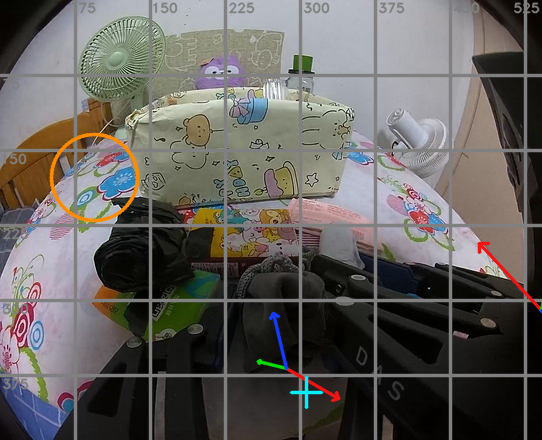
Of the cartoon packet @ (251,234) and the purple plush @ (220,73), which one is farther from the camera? The purple plush.
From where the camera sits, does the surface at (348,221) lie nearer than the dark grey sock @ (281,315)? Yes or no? No.
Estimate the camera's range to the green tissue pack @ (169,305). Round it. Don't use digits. Nine centimetres.
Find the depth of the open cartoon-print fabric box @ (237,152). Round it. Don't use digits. Fifteen centimetres.
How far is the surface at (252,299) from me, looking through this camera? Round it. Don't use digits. Nine centimetres.
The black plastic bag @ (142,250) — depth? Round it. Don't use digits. Eight centimetres.
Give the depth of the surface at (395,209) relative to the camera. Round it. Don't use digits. Twenty-two centimetres.
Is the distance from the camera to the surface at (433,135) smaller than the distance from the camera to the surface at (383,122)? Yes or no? Yes.
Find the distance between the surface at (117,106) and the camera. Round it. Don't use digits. Forty-three centimetres.
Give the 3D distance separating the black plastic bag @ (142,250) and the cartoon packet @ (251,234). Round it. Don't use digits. Seven centimetres.
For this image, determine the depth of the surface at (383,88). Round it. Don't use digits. Fifty-eight centimetres.
